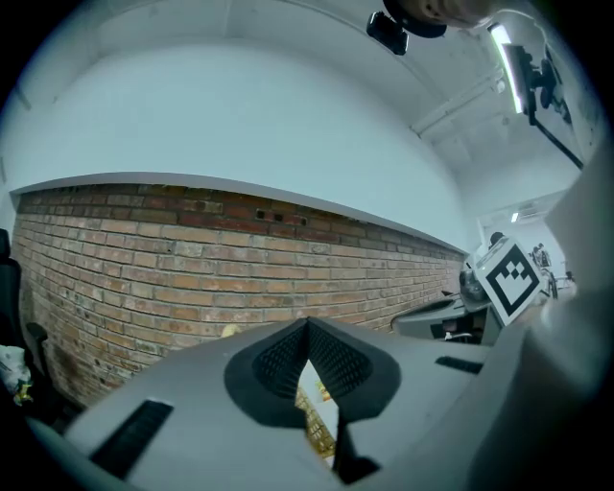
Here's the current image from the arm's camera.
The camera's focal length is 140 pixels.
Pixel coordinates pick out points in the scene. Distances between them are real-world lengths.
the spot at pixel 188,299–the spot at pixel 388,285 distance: 103 cm
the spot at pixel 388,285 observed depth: 83 cm
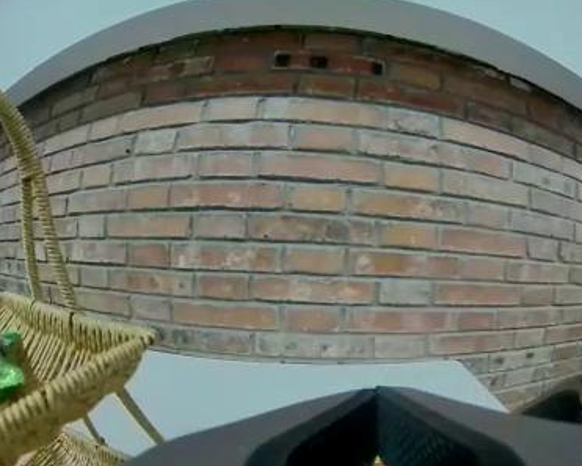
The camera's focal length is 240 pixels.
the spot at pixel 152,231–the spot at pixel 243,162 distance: 24 cm
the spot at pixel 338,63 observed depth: 45 cm
